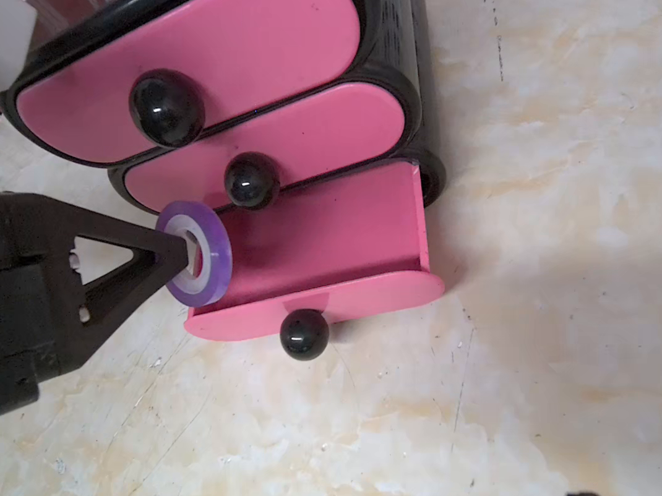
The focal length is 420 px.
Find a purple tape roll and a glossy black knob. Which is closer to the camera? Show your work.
Purple tape roll: pixel (189, 220), depth ≈ 22.7 cm
Glossy black knob: pixel (164, 96), depth ≈ 17.8 cm
Comparison: 17.8 < 22.7
Answer: glossy black knob
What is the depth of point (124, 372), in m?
0.368
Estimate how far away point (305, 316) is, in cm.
26.3
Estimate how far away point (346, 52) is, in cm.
17.9
